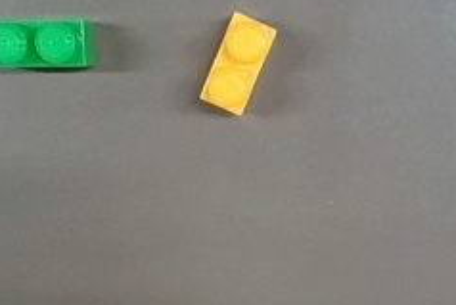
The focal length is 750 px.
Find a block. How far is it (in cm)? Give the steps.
Position in the image: (240, 64)
Edges: (219, 107), (257, 19)
Apparent size = √((257 − 219)² + (107 − 19)²) = 96 px
Real size ≈ 6.2 cm
Depth = focal length × real size / apparent size = 750 × 6.2 / 96 = 48.4 cm
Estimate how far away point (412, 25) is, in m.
0.527
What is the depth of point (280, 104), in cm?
54.1
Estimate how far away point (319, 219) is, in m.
0.560
